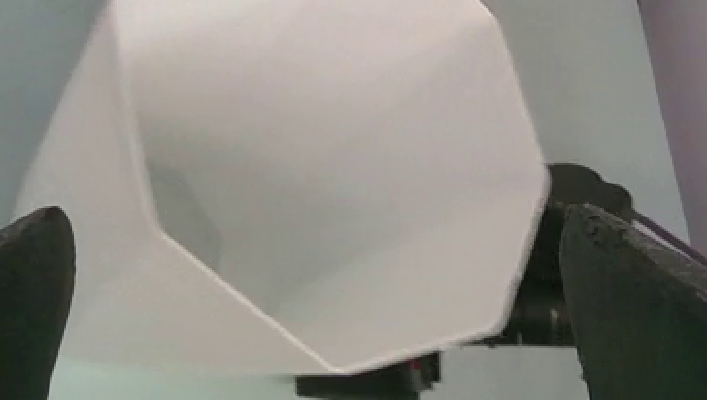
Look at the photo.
- line length point 49,276 to point 12,373 (metres): 0.02
- more distant of point 12,373 / point 152,152: point 152,152
- point 447,28 camera distance (metres): 0.43
